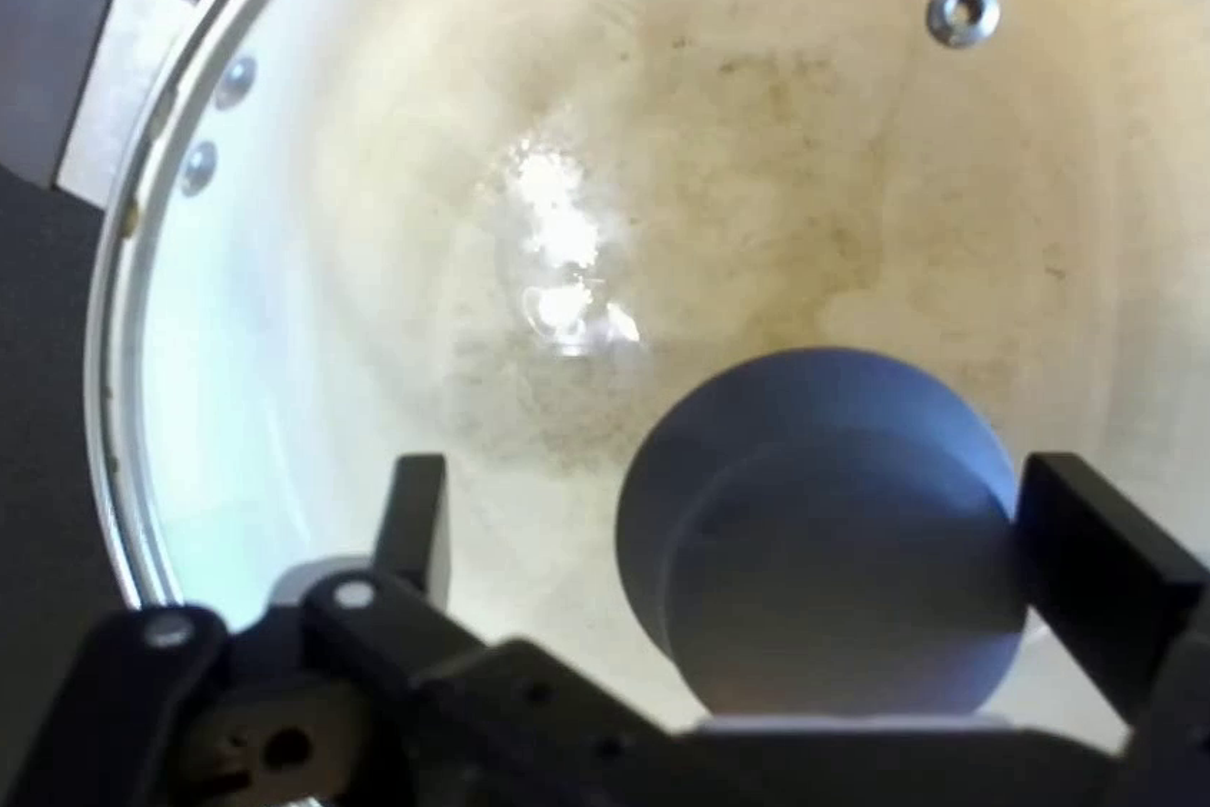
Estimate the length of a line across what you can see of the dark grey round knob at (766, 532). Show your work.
Actual span: about 5.9 cm
Opposite edges: (617, 532), (1013, 532)
Span in pixels = 1013 - 617 = 396 px
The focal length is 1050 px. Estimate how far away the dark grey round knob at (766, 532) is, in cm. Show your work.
Depth = focal length * actual span / span in pixels = 1050 * 5.9 / 396 = 15.6 cm
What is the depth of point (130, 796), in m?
0.085
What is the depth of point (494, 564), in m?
0.291
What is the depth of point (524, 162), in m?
0.255
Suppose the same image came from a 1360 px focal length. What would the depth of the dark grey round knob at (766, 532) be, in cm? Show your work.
Depth = focal length * actual span / span in pixels = 1360 * 5.9 / 396 = 20.3 cm
